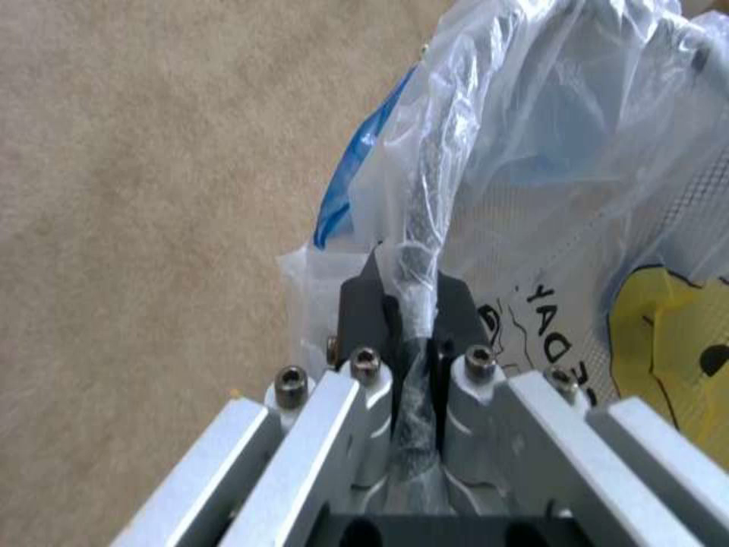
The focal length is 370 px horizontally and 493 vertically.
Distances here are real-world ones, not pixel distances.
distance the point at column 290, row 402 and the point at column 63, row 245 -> Approximately 46.8 centimetres
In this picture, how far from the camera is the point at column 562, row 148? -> Approximately 18.5 centimetres
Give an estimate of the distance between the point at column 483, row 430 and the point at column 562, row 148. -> Approximately 13.7 centimetres
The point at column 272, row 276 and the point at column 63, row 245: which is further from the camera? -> The point at column 272, row 276
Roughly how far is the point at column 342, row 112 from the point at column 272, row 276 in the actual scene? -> Approximately 32.2 centimetres
